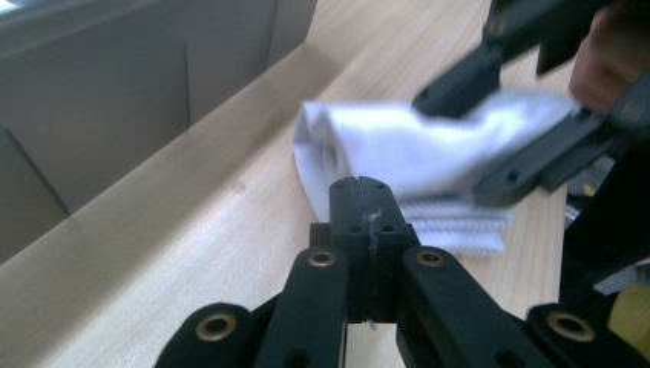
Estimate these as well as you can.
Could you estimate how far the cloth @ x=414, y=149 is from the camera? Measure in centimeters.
About 12.1 centimeters from the camera.

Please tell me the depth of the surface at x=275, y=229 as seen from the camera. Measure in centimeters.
Estimated at 14.1 centimeters.

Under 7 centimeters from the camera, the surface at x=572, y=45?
no

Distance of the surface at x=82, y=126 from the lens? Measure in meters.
Approximately 0.099 meters.

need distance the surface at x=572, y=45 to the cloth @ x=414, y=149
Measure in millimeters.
It comes to 94 millimeters.

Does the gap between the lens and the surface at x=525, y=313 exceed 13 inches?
no

